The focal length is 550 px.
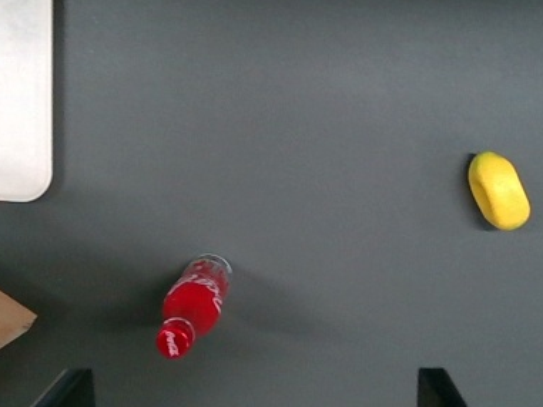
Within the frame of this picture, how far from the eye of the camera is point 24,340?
25.52 inches

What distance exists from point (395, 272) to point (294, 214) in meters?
0.132

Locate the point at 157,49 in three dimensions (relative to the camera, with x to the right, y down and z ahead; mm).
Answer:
(-122, -166, 589)

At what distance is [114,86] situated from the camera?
597 mm

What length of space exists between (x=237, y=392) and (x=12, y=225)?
321mm

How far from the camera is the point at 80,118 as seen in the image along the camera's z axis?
0.604m

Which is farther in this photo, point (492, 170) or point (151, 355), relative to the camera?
point (151, 355)

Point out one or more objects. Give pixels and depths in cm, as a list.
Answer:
- bottle (193, 305): 49.1 cm

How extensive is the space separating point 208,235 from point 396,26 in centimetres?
30.6

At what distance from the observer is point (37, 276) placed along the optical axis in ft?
2.084

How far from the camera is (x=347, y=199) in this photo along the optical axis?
60.7 cm

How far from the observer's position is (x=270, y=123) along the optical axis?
0.597 meters

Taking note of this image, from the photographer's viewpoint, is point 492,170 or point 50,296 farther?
point 50,296

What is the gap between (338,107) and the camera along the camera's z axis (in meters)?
0.591

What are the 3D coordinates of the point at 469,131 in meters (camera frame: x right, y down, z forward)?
(0.216, -0.079, 0.590)

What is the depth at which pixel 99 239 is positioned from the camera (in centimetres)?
62.5

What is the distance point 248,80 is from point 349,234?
0.664 feet
